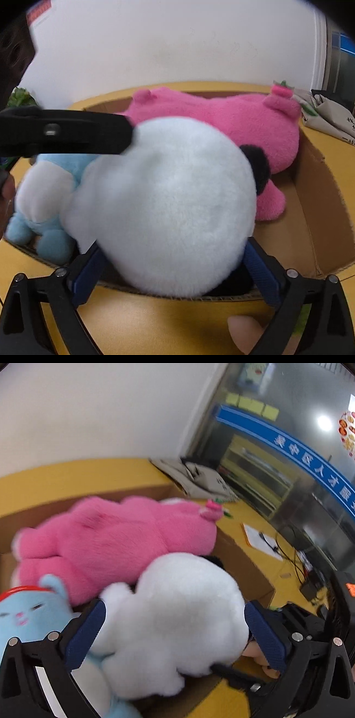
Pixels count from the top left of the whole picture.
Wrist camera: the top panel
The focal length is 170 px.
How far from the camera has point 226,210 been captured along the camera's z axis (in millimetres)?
91

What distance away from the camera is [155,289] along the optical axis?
0.281 feet

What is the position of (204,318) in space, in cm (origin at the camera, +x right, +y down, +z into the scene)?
(2.9, 14.2, 12.4)

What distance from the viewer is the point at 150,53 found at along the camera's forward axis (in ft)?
1.965

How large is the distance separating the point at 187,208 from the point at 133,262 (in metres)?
0.045

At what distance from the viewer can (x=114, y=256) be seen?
0.300ft

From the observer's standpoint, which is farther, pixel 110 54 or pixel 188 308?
pixel 110 54

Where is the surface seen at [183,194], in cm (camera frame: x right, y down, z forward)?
(0.3, 0.9, 8.6)

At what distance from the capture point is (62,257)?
0.137 metres

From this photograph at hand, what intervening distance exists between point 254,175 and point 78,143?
5.11 inches

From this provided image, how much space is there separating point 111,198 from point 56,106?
1126 millimetres

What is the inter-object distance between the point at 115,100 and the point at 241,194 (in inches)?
14.03

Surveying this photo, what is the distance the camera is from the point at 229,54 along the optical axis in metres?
0.563

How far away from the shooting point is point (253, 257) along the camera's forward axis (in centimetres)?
8.5

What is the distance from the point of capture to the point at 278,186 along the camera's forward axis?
0.222 metres

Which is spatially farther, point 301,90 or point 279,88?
point 301,90

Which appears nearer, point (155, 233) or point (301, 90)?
point (155, 233)
